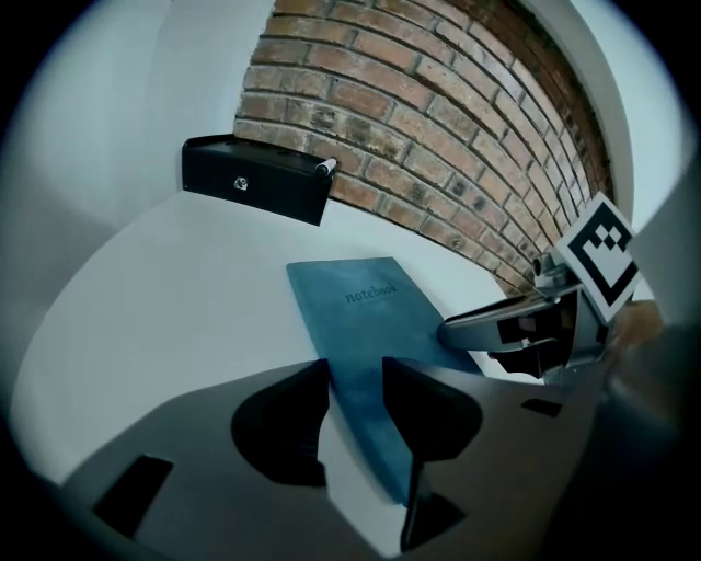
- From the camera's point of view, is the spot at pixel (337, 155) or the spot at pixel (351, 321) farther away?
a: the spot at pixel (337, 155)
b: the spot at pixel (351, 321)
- a
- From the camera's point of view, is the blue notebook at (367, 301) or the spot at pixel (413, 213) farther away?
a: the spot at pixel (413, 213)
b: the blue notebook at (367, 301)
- a
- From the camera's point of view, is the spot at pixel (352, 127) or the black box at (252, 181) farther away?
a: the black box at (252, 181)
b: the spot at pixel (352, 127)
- b
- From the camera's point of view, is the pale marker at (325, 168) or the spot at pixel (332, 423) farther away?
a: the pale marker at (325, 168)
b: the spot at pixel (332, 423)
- a
